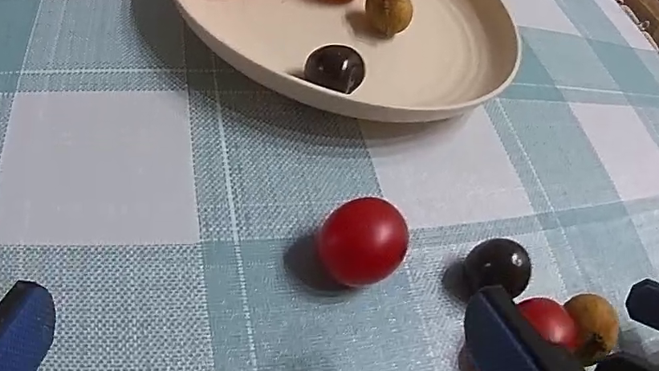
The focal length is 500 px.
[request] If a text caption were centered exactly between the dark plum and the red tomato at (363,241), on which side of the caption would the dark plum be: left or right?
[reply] right
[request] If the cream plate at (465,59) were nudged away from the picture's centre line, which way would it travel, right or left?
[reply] right
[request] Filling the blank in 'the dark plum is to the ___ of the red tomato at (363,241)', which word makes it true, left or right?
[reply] right
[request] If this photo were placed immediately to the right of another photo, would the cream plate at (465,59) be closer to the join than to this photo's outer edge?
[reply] no
